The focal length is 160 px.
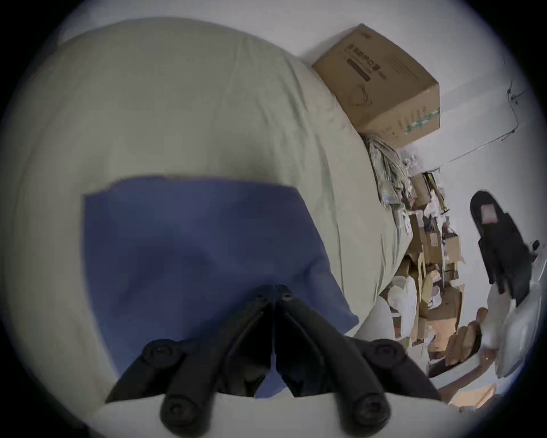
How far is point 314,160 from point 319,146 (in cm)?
6.2

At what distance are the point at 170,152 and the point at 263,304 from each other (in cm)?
16.2

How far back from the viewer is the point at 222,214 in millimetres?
143

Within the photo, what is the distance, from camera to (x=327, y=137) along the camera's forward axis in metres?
0.353

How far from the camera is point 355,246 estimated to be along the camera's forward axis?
0.925ft

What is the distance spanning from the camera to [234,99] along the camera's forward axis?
20.9cm

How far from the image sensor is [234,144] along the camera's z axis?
18.3 centimetres

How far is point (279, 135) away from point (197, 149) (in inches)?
5.47

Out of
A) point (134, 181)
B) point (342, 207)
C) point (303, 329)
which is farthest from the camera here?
point (342, 207)

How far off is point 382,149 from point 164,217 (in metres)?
0.778

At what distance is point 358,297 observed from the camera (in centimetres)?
24.9

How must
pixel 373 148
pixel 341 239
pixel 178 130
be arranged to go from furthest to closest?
1. pixel 373 148
2. pixel 341 239
3. pixel 178 130

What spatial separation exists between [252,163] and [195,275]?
0.141 meters

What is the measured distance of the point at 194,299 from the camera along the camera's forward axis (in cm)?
10.7

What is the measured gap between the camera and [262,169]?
0.197 metres

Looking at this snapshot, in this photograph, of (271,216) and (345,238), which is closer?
(271,216)

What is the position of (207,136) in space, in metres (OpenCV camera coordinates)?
(-0.078, -0.098, 0.165)

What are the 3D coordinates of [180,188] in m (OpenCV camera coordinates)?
(-0.081, -0.027, 0.124)

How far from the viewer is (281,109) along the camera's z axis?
27.2 centimetres

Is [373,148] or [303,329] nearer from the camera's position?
[303,329]

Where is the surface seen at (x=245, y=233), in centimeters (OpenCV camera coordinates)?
(-2.7, 1.2, 14.9)

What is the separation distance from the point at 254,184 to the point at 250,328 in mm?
136

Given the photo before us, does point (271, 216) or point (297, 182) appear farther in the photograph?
point (297, 182)
